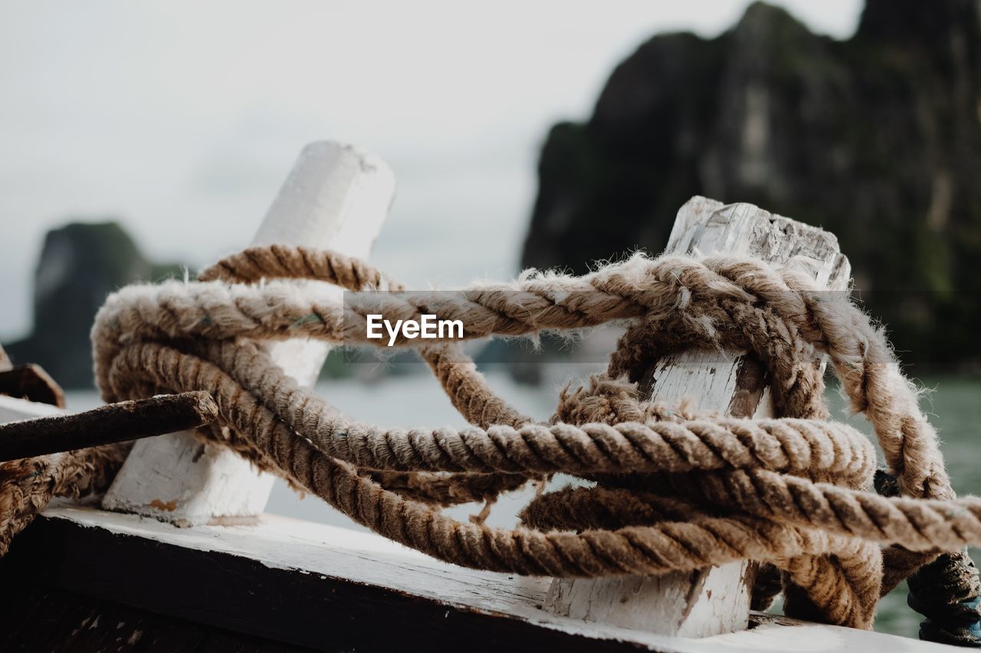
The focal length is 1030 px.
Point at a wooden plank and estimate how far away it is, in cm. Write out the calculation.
Location: (707, 391)
Edges: (648, 629), (763, 212)
Span in pixels = √((763 - 648)² + (629 - 212)²) = 433 px
Actual span ≈ 27.9 cm
Depth = focal length · actual span / span in pixels = 1030 · 27.9 / 433 = 66.4 cm
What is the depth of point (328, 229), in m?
0.943
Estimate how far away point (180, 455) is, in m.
0.796
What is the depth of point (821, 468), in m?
0.604
